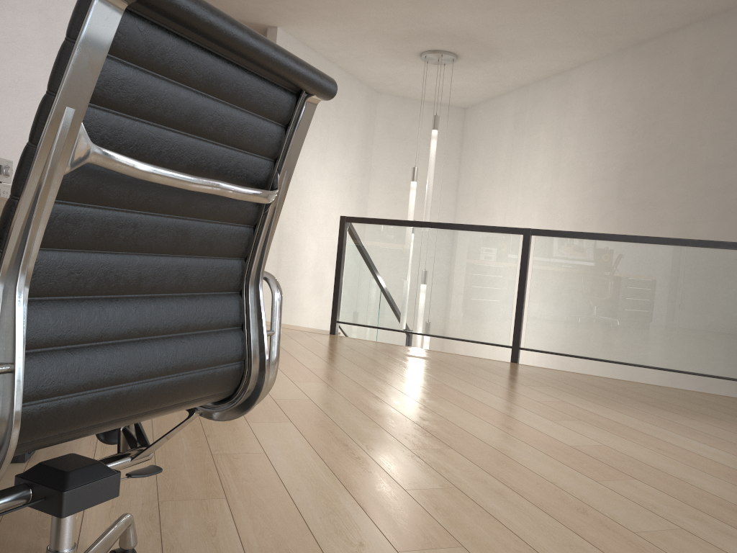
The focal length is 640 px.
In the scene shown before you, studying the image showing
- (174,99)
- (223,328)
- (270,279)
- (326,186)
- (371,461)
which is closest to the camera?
(174,99)

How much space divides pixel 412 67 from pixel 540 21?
71.3 inches

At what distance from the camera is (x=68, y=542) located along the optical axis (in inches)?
38.1

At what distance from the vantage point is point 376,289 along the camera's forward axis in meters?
5.23

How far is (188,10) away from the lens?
713 millimetres

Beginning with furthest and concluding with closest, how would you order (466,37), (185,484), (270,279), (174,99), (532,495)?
1. (466,37)
2. (532,495)
3. (185,484)
4. (270,279)
5. (174,99)

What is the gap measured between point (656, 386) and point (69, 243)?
14.0 feet

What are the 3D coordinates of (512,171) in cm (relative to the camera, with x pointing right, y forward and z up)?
(161, 716, 118)

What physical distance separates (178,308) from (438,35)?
531 cm

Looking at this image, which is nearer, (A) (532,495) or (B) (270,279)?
(B) (270,279)

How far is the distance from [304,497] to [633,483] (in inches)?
46.3

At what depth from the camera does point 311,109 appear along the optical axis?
1.04 meters

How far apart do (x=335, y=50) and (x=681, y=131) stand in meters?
3.33

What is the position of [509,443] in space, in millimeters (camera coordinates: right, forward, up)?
(572, 2582, -674)

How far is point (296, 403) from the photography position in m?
2.91

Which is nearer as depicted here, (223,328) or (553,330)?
(223,328)

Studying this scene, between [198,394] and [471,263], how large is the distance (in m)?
4.04

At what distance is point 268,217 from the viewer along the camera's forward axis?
106 centimetres

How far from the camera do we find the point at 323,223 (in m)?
6.99

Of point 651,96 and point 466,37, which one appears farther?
point 466,37

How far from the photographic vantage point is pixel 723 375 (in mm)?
4181

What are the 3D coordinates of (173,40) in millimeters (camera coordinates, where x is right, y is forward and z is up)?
(-234, 768, 284)

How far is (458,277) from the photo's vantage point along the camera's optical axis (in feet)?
16.2
